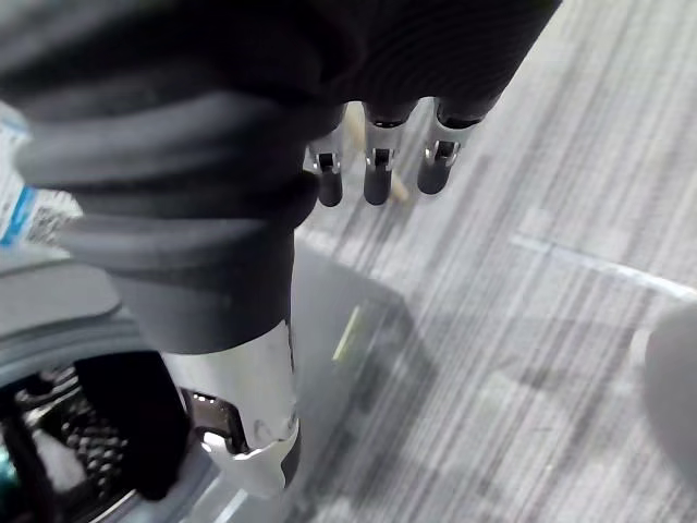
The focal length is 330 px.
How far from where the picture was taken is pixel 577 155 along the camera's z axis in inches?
22.70

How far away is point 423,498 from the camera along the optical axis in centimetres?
56.7

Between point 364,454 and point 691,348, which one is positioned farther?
point 364,454

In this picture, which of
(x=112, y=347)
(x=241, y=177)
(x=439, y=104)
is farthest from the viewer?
(x=112, y=347)

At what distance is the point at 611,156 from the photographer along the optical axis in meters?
0.551

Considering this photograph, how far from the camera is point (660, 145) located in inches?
20.53

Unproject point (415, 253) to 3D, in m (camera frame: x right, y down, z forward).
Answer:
(0.158, -0.043, 0.680)

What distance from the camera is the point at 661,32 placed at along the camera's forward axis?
0.553 m

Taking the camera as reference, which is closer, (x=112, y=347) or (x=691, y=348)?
(x=112, y=347)

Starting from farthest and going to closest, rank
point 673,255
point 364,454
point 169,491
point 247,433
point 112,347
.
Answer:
point 364,454
point 673,255
point 169,491
point 112,347
point 247,433

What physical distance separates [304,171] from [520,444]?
61.5 cm

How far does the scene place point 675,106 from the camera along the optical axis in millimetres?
522

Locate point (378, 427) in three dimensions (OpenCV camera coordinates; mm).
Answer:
(76, 296, 633)

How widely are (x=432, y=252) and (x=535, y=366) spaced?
267mm

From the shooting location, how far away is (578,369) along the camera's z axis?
1.665 ft

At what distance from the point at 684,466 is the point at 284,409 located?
630 millimetres

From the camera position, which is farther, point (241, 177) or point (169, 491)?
point (169, 491)

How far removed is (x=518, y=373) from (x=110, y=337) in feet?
1.867

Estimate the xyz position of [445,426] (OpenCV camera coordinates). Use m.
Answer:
(0.188, 0.268, 0.577)

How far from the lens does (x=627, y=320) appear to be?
0.493 metres

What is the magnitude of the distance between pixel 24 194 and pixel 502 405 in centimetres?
63.1

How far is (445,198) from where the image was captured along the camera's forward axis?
2.211 feet

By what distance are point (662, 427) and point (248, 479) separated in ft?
2.006
